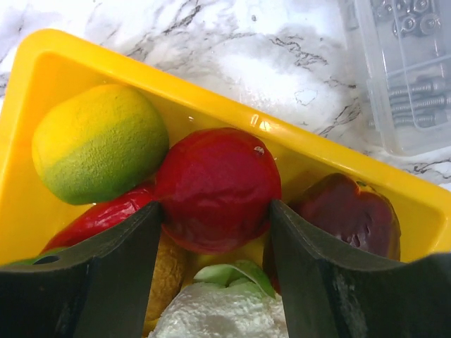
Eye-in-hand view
[request] Left/right offset of the red pepper at (103,215) with respect to the end effector (cm)?
[reply] 7.2 cm left
[request] What's the sideways correction so the jaws line up with the yellow tray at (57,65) (cm)?
[reply] 8.1 cm left
[request] What's the approach-axis offset to the red pepper at (103,215) from the fingertips (cm)?
[reply] approx. 1.0 cm
